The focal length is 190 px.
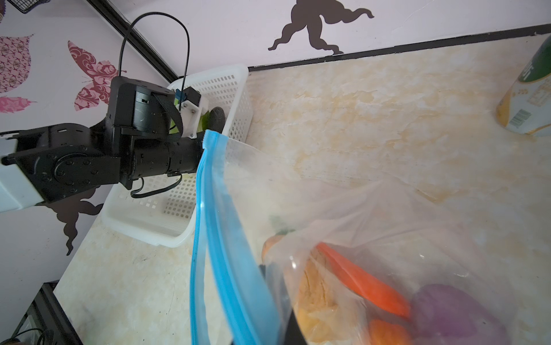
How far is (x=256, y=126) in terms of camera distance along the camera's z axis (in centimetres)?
46.1

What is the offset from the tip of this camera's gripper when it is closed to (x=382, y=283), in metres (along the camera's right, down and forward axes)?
(0.139, 0.084, 0.136)

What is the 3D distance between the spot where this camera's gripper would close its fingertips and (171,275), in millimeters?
380

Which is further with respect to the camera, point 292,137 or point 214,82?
point 214,82

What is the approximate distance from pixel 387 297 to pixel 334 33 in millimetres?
478

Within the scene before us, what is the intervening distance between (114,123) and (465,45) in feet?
1.82

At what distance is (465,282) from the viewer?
0.706 feet

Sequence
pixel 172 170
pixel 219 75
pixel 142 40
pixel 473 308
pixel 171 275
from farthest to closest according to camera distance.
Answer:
pixel 142 40, pixel 219 75, pixel 171 275, pixel 172 170, pixel 473 308

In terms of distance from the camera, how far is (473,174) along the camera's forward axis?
25.2cm

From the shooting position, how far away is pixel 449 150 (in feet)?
0.90

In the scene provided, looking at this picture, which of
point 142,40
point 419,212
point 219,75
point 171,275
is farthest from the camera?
point 142,40

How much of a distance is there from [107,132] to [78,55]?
52.9cm

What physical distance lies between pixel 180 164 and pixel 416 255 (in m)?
0.35

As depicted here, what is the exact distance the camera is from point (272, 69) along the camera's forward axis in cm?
52.8

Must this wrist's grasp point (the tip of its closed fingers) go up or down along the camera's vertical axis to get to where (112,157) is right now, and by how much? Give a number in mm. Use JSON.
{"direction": "up", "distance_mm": 57}

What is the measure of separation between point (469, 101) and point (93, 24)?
3.042ft

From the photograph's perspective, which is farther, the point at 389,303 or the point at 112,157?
the point at 112,157

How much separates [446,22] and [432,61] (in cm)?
8.5

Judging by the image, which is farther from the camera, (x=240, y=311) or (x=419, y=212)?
(x=419, y=212)

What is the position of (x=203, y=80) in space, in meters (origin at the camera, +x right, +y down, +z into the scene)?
(-0.154, -0.187, 0.468)

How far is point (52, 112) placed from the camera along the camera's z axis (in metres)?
0.53

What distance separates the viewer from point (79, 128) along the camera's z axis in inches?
9.89

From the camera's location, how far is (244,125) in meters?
0.43

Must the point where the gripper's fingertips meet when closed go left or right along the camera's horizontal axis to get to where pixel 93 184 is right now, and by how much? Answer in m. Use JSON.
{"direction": "left", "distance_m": 0.210}

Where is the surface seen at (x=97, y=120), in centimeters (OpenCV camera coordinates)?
(-54.1, -12.8, 61.4)

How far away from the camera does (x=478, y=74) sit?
301 mm

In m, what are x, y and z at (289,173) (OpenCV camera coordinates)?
(0.043, 0.018, 0.366)
